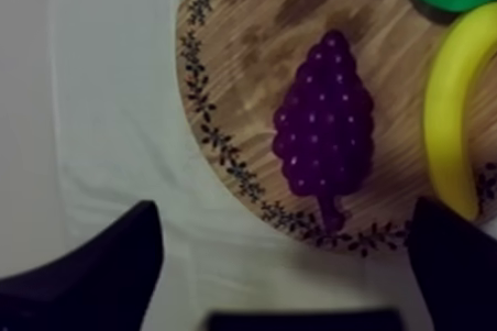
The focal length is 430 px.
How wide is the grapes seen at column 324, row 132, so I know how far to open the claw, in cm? Just about 6.8 centimetres.
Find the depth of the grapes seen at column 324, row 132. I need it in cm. About 28.3 centimetres from the camera.
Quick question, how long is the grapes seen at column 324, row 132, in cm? Approximately 13.6 centimetres.
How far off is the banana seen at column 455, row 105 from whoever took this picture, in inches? 10.0 inches.
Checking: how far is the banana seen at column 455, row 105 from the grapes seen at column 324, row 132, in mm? The distance is about 89 millimetres.
